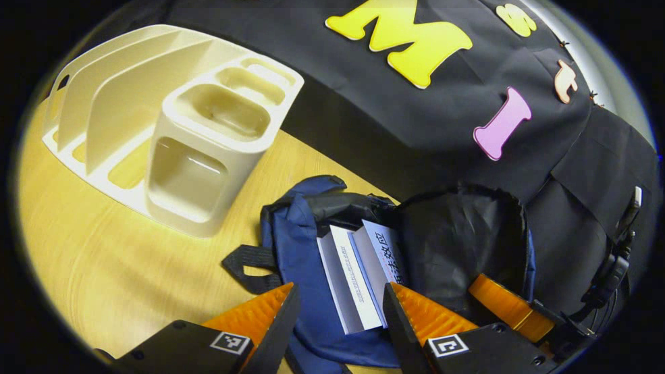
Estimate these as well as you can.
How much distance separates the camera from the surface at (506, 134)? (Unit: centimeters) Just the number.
50.4
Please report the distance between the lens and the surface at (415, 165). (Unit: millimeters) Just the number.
610
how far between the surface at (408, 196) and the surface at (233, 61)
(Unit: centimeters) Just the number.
65.9
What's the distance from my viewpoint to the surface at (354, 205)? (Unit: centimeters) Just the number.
33.5
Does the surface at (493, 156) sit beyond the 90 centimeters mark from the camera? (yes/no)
no
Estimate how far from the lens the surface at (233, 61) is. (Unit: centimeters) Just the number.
21.4
